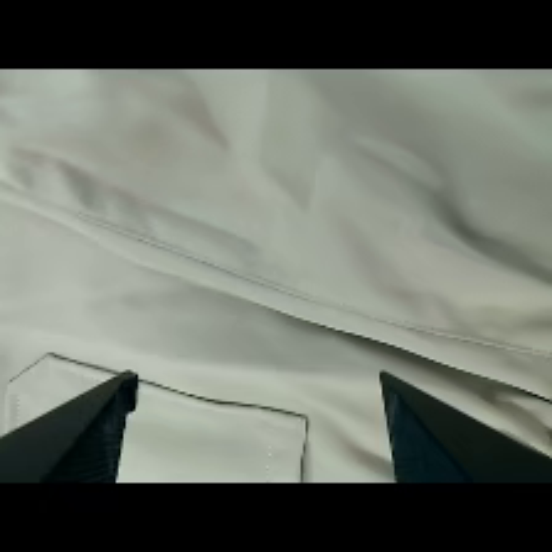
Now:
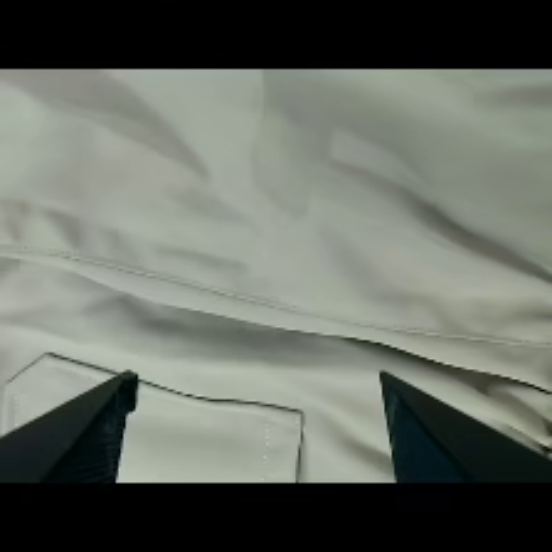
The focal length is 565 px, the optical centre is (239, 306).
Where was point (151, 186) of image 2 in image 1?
[158, 185]
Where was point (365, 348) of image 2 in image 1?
[371, 349]
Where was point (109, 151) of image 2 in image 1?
[117, 149]
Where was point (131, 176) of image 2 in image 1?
[138, 174]
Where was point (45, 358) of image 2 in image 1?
[47, 358]
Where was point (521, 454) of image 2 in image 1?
on the gripper
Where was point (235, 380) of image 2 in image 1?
[239, 383]
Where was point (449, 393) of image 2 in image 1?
[456, 400]
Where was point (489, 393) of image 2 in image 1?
[494, 401]
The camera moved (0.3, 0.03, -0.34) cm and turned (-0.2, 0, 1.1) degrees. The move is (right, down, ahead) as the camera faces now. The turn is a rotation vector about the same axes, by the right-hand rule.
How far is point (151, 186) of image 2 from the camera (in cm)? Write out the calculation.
In image 1: (158, 185)
Lens distortion: small
Without the rotation = (158, 185) rotated by (0.2, 0, -1.1) degrees = (156, 185)
Parallax in x = 156 − 151 = 5 px, too small to triangulate
Estimated depth ≈ 28.8 cm
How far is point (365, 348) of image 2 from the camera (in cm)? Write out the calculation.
In image 1: (371, 349)
Lens distortion: small
Without the rotation = (371, 349) rotated by (0.2, 0, -1.1) degrees = (372, 344)
Parallax in x = 372 − 365 = 7 px, too small to triangulate
Estimated depth ≈ 28.7 cm
